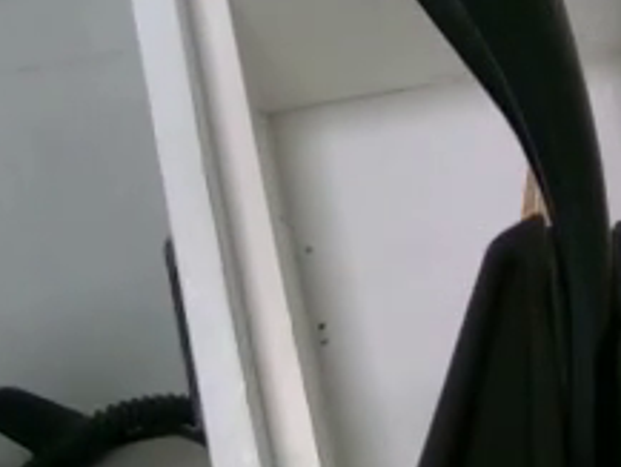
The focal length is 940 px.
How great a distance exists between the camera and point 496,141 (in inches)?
22.14

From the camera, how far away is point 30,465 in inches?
26.21

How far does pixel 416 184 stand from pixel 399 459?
162 mm

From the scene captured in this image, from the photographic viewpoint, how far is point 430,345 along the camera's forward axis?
1.734 ft

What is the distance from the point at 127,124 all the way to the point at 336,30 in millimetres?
549

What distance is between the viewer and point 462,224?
54.6 cm

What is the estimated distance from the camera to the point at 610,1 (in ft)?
1.679

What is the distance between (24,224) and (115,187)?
96 mm

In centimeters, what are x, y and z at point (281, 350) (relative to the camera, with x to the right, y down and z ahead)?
(-1.2, 5.0, 40.0)

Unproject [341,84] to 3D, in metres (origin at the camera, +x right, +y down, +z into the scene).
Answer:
(0.019, -0.087, 0.561)

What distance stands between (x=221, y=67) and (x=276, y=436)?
0.567 feet

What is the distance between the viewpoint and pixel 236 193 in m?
0.426

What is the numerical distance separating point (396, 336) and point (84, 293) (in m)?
0.511

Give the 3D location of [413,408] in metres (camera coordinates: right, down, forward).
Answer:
(0.057, 0.099, 0.520)

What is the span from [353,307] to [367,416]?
0.063 metres

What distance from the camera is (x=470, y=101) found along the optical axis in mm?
573

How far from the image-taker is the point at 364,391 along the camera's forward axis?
20.79 inches

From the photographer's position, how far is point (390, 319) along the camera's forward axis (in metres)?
0.537
